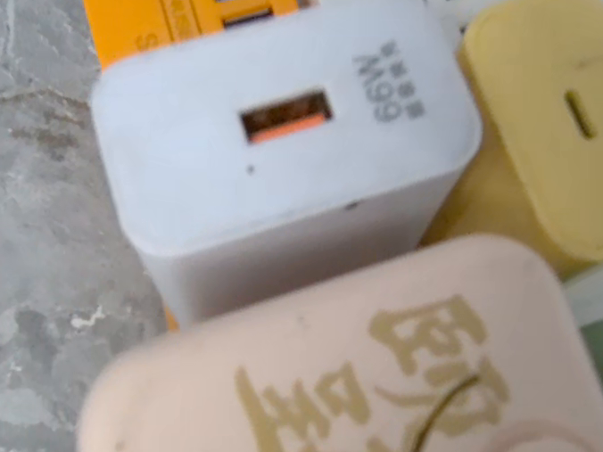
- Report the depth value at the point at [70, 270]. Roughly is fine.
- The camera is 16 cm from the point at [70, 270].
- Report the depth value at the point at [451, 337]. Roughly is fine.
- The camera is 6 cm from the point at [451, 337].
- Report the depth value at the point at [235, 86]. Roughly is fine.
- The camera is 8 cm from the point at [235, 86].
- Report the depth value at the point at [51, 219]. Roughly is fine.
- The camera is 16 cm from the point at [51, 219].
